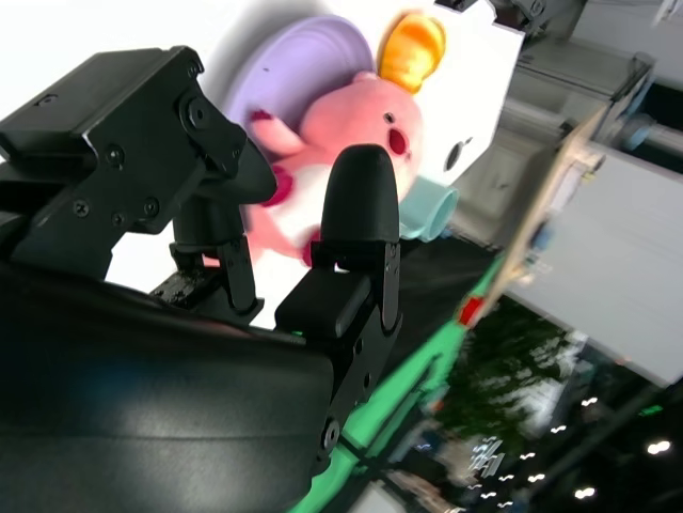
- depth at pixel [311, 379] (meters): 0.09
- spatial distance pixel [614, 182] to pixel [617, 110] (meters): 0.39
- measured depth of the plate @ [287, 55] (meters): 0.32
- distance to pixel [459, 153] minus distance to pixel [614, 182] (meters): -1.13
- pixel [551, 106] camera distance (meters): 2.10
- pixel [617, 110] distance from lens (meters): 2.02
